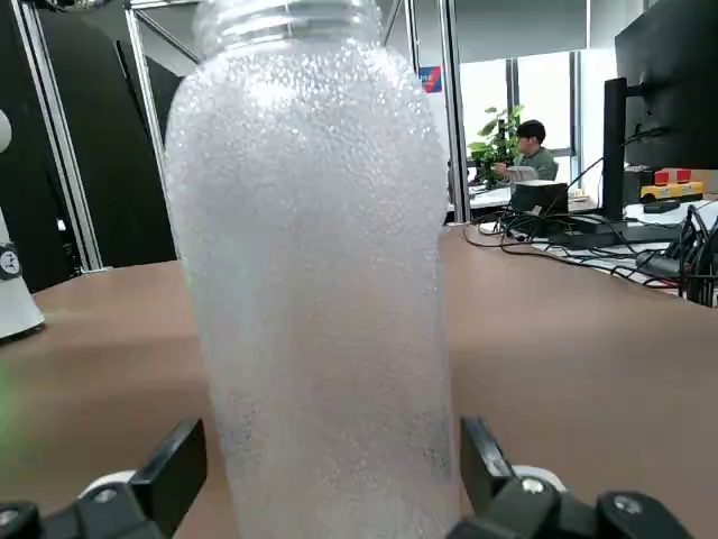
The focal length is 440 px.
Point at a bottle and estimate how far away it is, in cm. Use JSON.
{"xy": [319, 282], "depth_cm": 11.3}
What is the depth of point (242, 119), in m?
0.104
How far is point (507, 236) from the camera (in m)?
1.048
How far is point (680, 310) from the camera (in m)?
0.485
